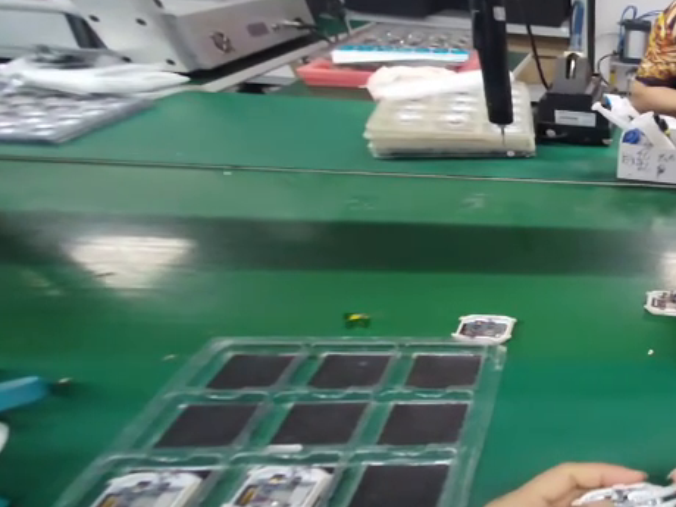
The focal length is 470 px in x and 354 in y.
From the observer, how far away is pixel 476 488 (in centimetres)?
32.8

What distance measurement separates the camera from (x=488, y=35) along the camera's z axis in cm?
58.6

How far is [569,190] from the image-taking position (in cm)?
71.9

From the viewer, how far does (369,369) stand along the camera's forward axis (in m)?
0.46

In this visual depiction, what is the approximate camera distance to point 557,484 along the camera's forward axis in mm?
236

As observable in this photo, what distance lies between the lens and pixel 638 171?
597 mm

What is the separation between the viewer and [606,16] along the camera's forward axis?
85.40 inches

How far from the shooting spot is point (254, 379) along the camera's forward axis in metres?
0.59

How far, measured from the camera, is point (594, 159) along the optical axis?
690 millimetres
